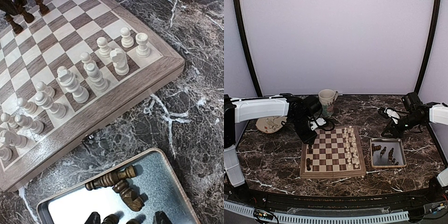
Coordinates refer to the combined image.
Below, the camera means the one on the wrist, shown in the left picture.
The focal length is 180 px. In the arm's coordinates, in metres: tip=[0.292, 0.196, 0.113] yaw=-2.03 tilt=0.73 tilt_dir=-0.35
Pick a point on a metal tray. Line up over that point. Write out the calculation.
Metal tray: pixel (184, 196)
Spot straight below the gripper: (136, 201)
Error right in the image ≈ 0.051 m
Error up in the image ≈ 0.003 m
Image right, in the arm's axes = (cos(yaw), sin(yaw)) = (cos(-2.03), sin(-2.03)) = (-0.443, -0.896)
Image up, in the arm's axes = (-sin(yaw), cos(yaw)) = (0.896, -0.443)
Move = error right × image right + error up × image up = 0.051 × (-0.443, -0.896) + 0.003 × (0.896, -0.443) = (-0.020, -0.047) m
Goal = tip + move = (0.292, 0.196) + (-0.020, -0.047) = (0.272, 0.149) m
Length of the move = √((-0.020)² + (-0.047)²) = 0.051 m
Lined up already (within 0.02 m)? 0.051 ≥ 0.02, so no
